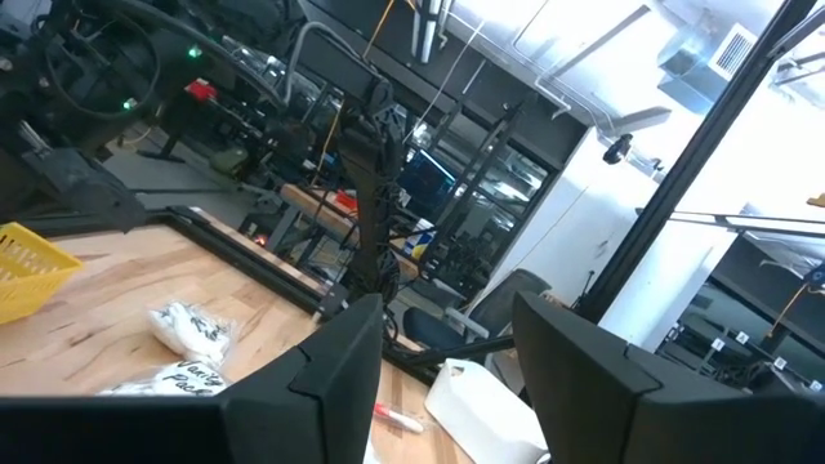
<question>If you want to line up with the yellow basket at column 32, row 289, is it a left or a right move?
1: left
2: right</question>
<answer>1: left</answer>
<question>would 100 mm of forward travel leave the gripper short of the yellow basket at column 32, row 289
1: No
2: Yes</question>
<answer>2: Yes</answer>
